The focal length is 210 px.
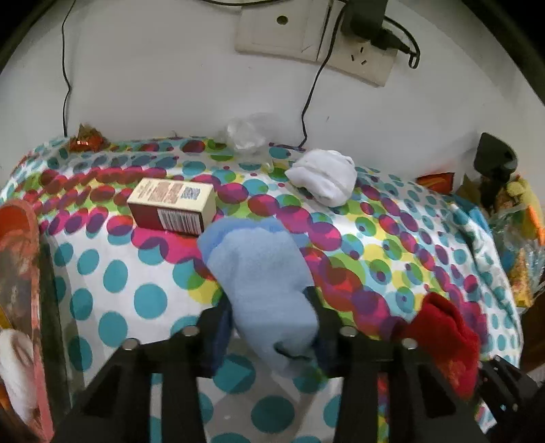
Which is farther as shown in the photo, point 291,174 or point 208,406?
point 291,174

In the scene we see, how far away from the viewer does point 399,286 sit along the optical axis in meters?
0.149

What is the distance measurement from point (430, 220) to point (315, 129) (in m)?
0.190

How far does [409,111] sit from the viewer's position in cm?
18.6

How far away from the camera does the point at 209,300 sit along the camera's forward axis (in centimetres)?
12.2

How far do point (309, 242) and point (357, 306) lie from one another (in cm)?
6.2

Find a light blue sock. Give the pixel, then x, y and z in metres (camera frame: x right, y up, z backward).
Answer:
(262, 272), at (-0.003, -0.018, -0.097)

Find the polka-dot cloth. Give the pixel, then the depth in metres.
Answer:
(112, 283), 0.113 metres

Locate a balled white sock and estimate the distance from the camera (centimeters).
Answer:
(324, 180), 16.3 centimeters

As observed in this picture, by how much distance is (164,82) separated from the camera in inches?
6.65

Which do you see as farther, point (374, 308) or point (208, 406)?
point (374, 308)

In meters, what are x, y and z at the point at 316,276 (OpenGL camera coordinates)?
(0.033, -0.030, -0.144)

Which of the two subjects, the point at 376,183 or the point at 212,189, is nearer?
the point at 212,189

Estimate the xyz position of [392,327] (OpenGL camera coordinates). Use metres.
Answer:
(0.092, -0.069, -0.126)

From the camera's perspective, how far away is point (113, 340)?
0.091m

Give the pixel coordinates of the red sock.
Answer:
(446,340)

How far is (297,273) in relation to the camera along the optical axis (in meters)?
0.101

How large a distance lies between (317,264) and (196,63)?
23.4cm

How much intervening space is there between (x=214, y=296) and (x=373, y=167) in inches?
10.40

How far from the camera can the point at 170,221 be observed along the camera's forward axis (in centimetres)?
13.5

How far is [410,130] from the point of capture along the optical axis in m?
0.206
